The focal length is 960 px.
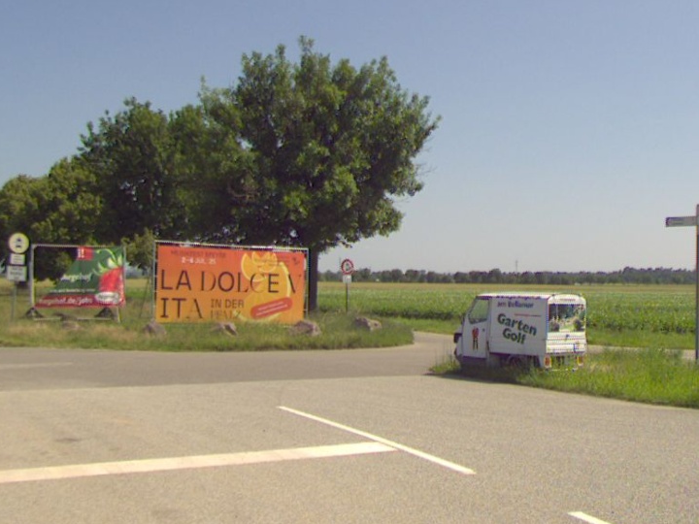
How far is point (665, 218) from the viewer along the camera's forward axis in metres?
20.8

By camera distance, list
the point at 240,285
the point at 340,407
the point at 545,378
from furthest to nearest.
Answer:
the point at 240,285 > the point at 545,378 > the point at 340,407

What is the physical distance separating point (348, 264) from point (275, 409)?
2624 centimetres

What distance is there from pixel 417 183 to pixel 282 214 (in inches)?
226

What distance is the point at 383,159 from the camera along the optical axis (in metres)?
38.7

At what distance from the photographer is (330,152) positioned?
39539 mm

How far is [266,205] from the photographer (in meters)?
38.7

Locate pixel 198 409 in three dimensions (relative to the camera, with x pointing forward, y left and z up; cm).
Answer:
(1191, 186, -174)

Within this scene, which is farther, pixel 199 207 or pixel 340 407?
pixel 199 207

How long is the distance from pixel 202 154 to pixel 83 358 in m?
16.3

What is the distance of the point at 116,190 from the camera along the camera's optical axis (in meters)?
61.2

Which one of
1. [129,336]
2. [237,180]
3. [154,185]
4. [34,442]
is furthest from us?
[154,185]

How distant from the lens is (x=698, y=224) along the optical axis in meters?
20.1

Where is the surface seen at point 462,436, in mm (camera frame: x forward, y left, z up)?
(9910, -1165, -1730)

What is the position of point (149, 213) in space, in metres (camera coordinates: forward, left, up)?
(56.99, 11.77, 2.74)

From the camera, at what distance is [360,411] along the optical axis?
38.4 ft

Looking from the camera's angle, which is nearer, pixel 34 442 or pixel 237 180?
pixel 34 442

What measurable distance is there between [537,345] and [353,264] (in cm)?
2193

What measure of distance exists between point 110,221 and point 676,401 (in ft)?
174

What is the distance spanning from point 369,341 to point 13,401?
18946mm

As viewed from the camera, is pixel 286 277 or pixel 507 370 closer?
pixel 507 370

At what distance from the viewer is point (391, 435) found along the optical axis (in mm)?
9819

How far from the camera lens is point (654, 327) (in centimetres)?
3876
